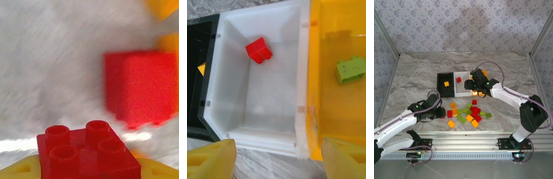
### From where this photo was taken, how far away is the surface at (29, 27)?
13.9 cm.

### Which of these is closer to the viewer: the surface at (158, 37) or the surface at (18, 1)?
The surface at (18, 1).

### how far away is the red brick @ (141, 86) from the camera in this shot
13.4 cm.

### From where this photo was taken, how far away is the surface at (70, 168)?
6.5 cm.

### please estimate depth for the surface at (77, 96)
15.6 cm.

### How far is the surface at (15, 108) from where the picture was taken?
14.6 cm.

